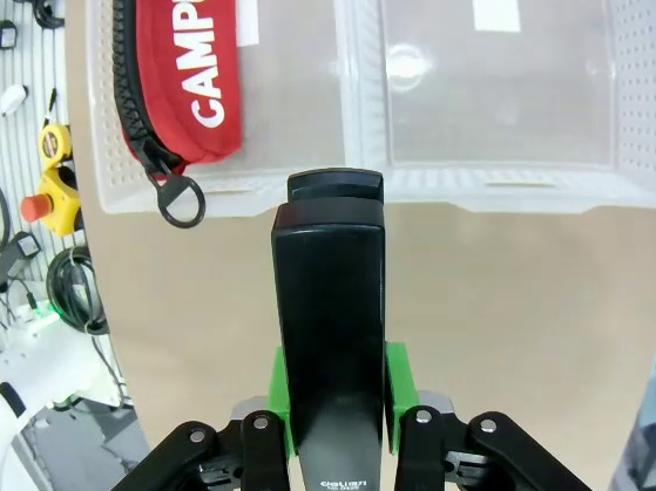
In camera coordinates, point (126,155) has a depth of 13.2 inches.
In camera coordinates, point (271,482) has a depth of 3.4 inches.
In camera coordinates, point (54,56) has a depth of 20.7 inches.
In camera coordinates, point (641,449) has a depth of 46.9 inches.
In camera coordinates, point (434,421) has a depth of 4.1 inches.
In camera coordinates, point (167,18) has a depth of 10.3 inches.
